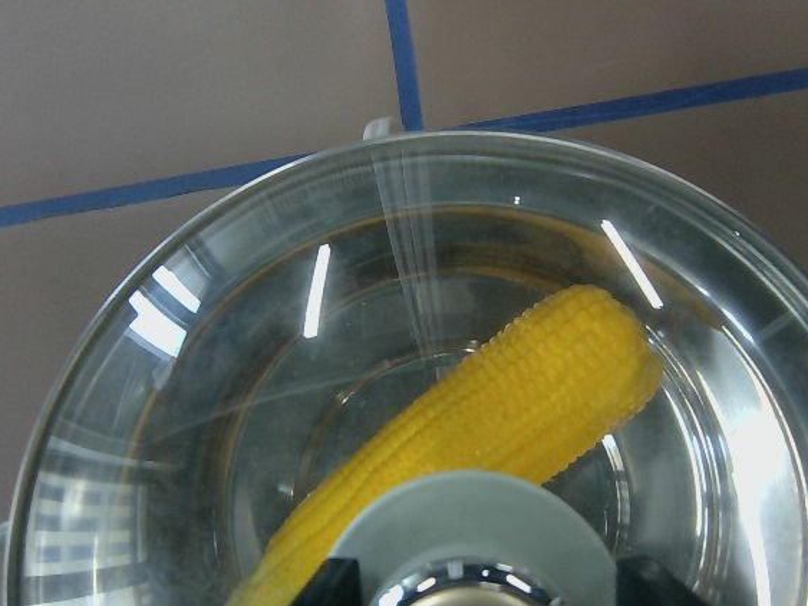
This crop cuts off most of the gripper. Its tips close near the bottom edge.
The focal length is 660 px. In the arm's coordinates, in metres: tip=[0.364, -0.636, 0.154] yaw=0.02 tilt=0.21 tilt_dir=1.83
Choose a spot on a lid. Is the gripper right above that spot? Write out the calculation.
Lid: at (299, 372)
Spot straight below the gripper: (485, 578)
Gap right in the picture ≈ -0.071 m
Gap up in the picture ≈ 0.056 m
Picture right, in the arm's axes = (cos(yaw), sin(yaw)) = (cos(0.02), sin(0.02)) = (1.000, 0.020)
Picture up, in the arm's axes = (-sin(yaw), cos(yaw)) = (-0.020, 1.000)
Move = gap right × picture right + gap up × picture up = -0.071 × (1.000, 0.020) + 0.056 × (-0.020, 1.000) = (-0.072, 0.055) m
Target = tip + move = (0.364, -0.636) + (-0.072, 0.055) = (0.292, -0.581) m
Distance to move = √((-0.072)² + 0.055²) = 0.091 m
Lined up (within 0.02 m)? 0.091 ≥ 0.02, so no
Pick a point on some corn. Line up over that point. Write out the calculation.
Corn: at (570, 369)
Spot straight below the gripper: (485, 578)
Gap right in the picture ≈ 0.030 m
Gap up in the picture ≈ 0.052 m
Picture right, in the arm's axes = (cos(yaw), sin(yaw)) = (cos(0.02), sin(0.02)) = (1.000, 0.020)
Picture up, in the arm's axes = (-sin(yaw), cos(yaw)) = (-0.020, 1.000)
Move = gap right × picture right + gap up × picture up = 0.030 × (1.000, 0.020) + 0.052 × (-0.020, 1.000) = (0.029, 0.053) m
Target = tip + move = (0.364, -0.636) + (0.029, 0.053) = (0.393, -0.583) m
Distance to move = √(0.029² + 0.053²) = 0.060 m
Lined up already (within 0.02 m)? 0.060 ≥ 0.02, so no
